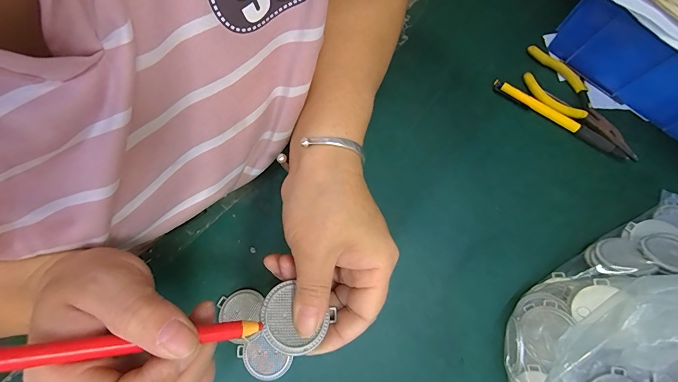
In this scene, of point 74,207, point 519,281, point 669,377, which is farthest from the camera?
point 519,281

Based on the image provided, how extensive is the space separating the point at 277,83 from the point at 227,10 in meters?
0.057

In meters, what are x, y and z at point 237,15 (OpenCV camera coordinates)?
(-0.049, -0.084, 0.159)

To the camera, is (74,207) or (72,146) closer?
(72,146)

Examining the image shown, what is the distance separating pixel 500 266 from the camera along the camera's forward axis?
29.4cm

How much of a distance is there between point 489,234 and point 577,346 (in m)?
0.109

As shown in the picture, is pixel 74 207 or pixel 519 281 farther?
pixel 519 281

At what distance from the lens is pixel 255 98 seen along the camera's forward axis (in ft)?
0.657

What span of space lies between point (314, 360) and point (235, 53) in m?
0.235

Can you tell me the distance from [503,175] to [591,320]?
0.469 feet

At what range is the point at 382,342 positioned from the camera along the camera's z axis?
0.276 meters

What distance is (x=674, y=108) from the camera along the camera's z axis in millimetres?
302

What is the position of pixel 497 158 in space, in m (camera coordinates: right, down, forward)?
(0.151, -0.031, 0.315)

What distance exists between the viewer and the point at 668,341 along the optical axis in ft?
0.562

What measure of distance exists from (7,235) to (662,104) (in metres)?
0.498

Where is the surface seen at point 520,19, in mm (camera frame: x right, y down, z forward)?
(197, -185, 358)

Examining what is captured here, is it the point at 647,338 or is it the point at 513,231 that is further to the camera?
the point at 513,231

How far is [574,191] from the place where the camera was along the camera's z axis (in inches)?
12.19

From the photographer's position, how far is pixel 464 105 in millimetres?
329

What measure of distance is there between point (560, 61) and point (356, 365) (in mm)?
349

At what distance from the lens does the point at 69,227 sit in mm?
181

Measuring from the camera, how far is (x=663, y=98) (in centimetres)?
30.3

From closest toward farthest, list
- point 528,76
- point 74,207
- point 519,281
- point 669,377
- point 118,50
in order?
point 118,50, point 74,207, point 669,377, point 519,281, point 528,76
